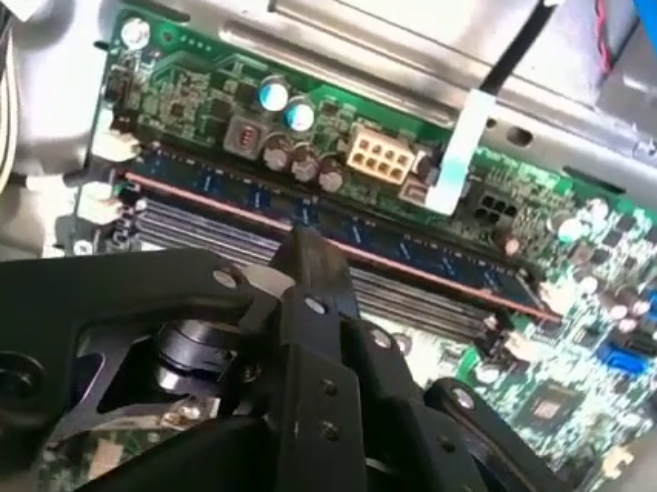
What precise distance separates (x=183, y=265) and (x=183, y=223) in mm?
89

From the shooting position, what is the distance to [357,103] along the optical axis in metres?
0.19

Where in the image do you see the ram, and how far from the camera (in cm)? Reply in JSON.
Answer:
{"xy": [413, 257], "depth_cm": 18.3}

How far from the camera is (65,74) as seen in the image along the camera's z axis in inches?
7.35

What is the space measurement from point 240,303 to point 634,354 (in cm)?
18.2

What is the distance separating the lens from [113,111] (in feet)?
0.59

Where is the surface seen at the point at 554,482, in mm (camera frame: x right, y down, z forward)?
(37, 39, 101)

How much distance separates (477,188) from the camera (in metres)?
0.20

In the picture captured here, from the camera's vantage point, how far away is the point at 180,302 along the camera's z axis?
0.10 meters

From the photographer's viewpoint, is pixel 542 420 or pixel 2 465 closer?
pixel 2 465

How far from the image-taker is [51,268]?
8.6cm

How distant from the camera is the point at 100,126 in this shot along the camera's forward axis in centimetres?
17.9

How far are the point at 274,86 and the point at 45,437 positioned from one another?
13.1cm

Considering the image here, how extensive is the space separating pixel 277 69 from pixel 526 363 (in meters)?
0.13

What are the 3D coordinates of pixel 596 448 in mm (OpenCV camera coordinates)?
(113, 86, 260)

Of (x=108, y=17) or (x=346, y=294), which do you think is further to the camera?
(x=108, y=17)

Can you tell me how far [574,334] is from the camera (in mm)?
233

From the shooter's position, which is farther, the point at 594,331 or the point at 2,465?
the point at 594,331
